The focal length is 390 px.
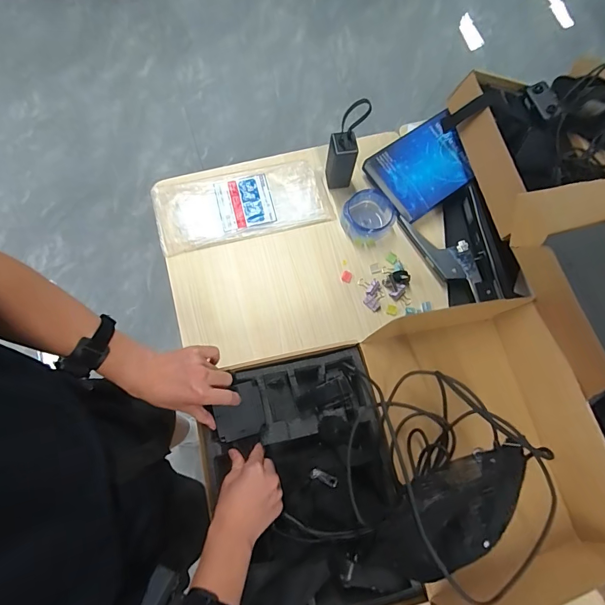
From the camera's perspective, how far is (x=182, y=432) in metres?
1.205

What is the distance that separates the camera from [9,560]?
274 mm

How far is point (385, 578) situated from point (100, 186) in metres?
1.681

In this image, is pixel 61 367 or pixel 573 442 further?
pixel 573 442

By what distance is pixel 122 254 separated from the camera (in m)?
1.605

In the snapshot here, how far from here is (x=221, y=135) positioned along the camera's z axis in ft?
5.485

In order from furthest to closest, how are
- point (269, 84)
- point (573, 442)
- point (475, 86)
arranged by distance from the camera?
point (269, 84) → point (475, 86) → point (573, 442)

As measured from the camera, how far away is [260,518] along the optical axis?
19.70 inches

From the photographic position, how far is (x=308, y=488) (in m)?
0.557

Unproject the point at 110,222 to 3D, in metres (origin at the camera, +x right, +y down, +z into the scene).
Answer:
(-0.790, -0.330, 1.588)

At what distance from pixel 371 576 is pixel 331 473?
12.9cm

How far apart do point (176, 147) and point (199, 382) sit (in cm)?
142.4

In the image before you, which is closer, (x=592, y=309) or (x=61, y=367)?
(x=61, y=367)

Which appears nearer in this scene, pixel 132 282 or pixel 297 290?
pixel 297 290

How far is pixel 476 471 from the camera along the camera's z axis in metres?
0.444

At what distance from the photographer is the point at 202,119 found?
1.671 metres

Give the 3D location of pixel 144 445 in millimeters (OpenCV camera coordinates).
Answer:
(-232, 210, 566)

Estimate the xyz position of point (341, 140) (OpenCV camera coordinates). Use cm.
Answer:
(7.8, -32.0, 76.3)

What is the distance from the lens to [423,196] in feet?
2.737

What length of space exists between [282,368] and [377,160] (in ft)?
1.681

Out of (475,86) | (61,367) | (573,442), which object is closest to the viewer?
(61,367)

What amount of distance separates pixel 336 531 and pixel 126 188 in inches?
60.37

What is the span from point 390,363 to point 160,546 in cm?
40.1
